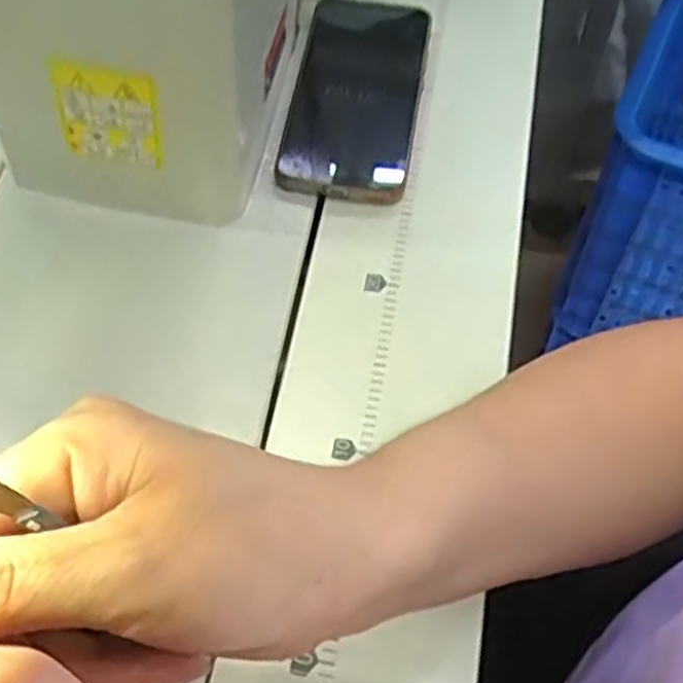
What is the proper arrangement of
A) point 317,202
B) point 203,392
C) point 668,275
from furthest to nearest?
point 668,275 → point 317,202 → point 203,392

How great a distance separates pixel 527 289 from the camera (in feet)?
4.66

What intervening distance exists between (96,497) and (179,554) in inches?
1.06

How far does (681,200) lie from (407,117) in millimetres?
359

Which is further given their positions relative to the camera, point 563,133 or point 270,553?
point 563,133

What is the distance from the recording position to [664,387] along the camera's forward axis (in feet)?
1.07

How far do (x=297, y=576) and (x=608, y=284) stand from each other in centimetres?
76.8

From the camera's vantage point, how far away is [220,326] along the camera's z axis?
1.409 feet

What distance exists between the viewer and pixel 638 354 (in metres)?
0.34

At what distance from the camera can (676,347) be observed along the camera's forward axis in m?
0.34

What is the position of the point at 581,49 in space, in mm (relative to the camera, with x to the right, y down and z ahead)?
(310, -376, 1079)

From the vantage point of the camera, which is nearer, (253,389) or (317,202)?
(253,389)

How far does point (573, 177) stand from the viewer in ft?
4.17

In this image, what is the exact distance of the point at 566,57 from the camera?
42.48 inches

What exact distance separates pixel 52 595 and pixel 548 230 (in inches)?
49.72

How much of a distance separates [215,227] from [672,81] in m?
0.85

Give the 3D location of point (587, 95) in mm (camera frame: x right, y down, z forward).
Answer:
(337, -337, 1141)

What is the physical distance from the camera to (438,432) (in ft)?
0.83

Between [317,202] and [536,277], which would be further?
[536,277]

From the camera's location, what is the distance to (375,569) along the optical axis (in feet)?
0.67

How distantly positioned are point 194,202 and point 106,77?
9.0 cm

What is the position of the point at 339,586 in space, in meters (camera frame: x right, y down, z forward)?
(0.000, 0.060, 0.197)

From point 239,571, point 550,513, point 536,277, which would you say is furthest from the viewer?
point 536,277
